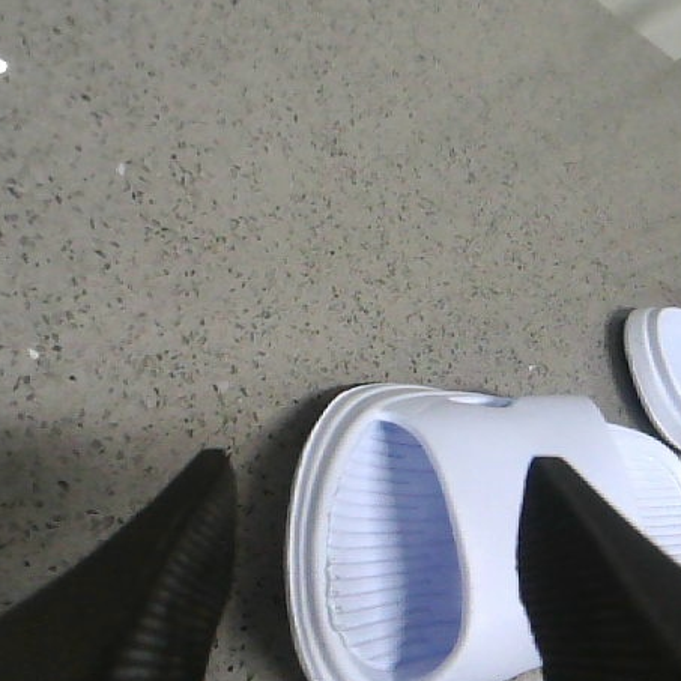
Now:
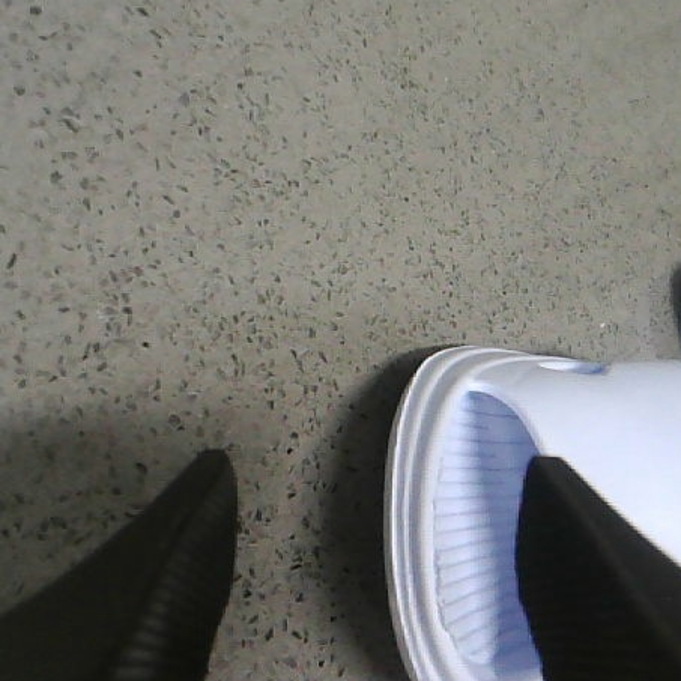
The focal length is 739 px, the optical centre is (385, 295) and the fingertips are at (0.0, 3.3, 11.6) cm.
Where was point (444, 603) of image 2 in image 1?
[340, 608]
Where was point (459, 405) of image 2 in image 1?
[366, 433]
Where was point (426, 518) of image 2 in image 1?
[320, 532]
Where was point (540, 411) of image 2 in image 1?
[443, 439]
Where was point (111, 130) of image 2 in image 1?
[51, 196]
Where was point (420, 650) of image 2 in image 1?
[312, 651]
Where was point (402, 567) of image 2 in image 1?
[296, 574]
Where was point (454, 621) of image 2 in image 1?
[355, 627]
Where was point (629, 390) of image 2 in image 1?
[531, 421]
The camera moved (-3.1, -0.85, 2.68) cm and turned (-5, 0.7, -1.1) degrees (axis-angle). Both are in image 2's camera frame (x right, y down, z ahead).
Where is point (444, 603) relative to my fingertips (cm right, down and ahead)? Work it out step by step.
Same point in image 1: (340, 608)
Lens distortion: small
Corrected for the turn = (340, 608) rotated by (5, -0.7, 1.1) degrees = (327, 534)
Parallax in x = 327 - 444 = -117 px
Pixels from centre = 327 - 385 = -58 px
Depth = (focal length × move right - pixels from centre × move ahead) / parallax = (739 × (-3.1) - (-58) × 2.68) / (-117) = (-2290.9 - (-155.44)) / (-117) = -2135.46 / (-117) = 18.3 cm
Right of the camera = (x - centre x) × depth / focal length = (444 - 385) × 18.3 / 739 = 1.5 cm
Down from the camera = (y - centre y) × depth / focal length = (603 - 295) × 18.3 / 739 = 7.6 cm
Offset = (right, down, depth) - fingertips = (1.5, 7.6, 18.3) - (0.0, 3.3, 11.6) = (1.5, 4.3, 6.7) cm
Would the fingertips close on that exact spot? no
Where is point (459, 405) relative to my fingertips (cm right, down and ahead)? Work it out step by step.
Same point in image 1: (366, 433)
Lens distortion: small
Corrected for the turn = (366, 433) rotated by (5, -0.7, 1.1) degrees = (355, 367)
Parallax in x = 355 - 459 = -104 px
Pixels from centre = 355 - 385 = -30 px
Depth = (focal length × move right - pixels from centre × move ahead) / parallax = (739 × (-3.1) - (-30) × 2.68) / (-104) = (-2290.9 - (-80.4)) / (-104) = -2210.5 / (-104) = 21.3 cm
Right of the camera = (x - centre x) × depth / focal length = (459 - 385) × 21.3 / 739 = 2.1 cm
Down from the camera = (y - centre y) × depth / focal length = (405 - 295) × 21.3 / 739 = 3.2 cm
Offset = (right, down, depth) - fingertips = (2.1, 3.2, 21.3) - (0.0, 3.3, 11.6) = (2.1, -0.1, 9.7) cm
Would the fingertips close on that exact spot? no
